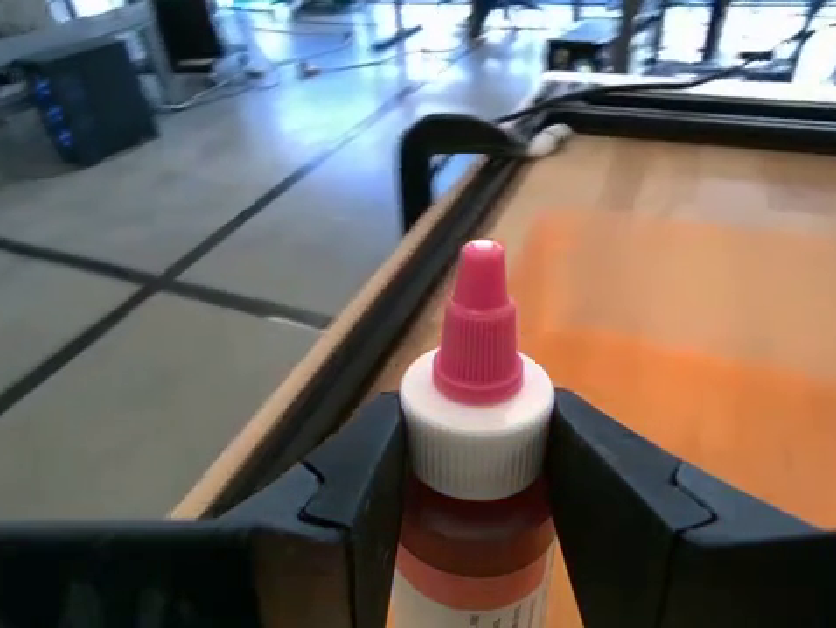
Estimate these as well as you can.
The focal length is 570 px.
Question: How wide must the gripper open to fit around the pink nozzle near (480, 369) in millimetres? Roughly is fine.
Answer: 11

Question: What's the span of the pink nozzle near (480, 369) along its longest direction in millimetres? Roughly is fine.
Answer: 27

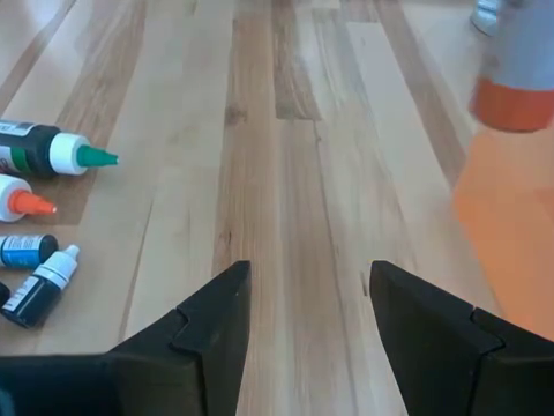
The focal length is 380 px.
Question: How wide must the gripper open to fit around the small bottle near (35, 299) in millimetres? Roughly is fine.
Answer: 18

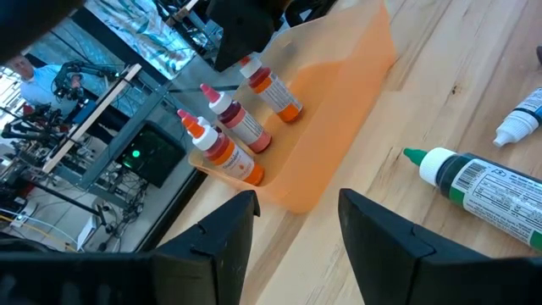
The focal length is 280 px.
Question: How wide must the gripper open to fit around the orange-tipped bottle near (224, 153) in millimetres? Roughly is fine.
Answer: 32

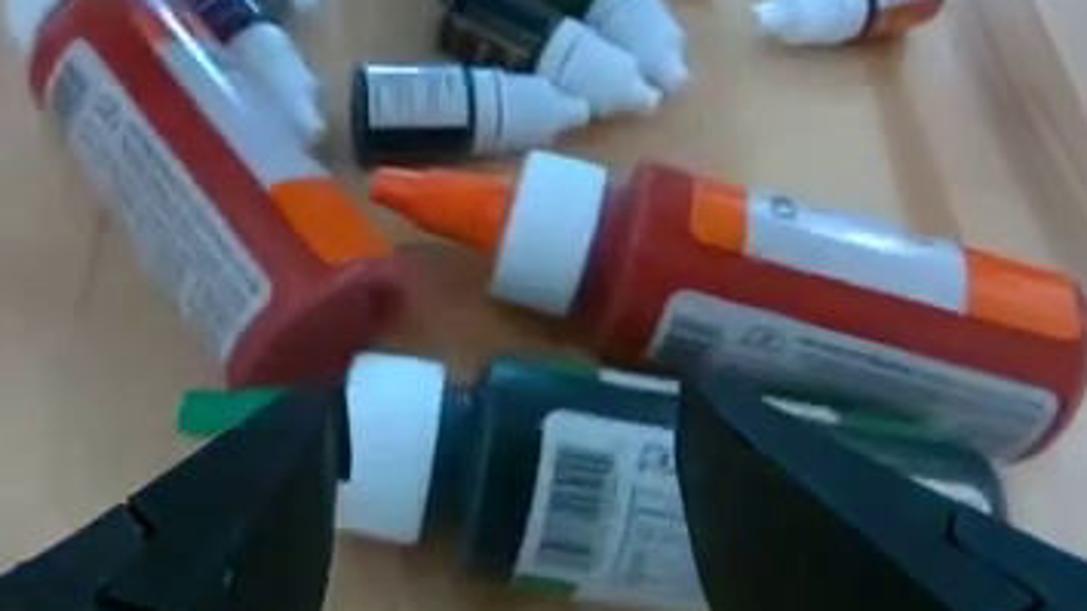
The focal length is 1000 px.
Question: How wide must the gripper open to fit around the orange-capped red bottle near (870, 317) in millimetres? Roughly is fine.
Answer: 29

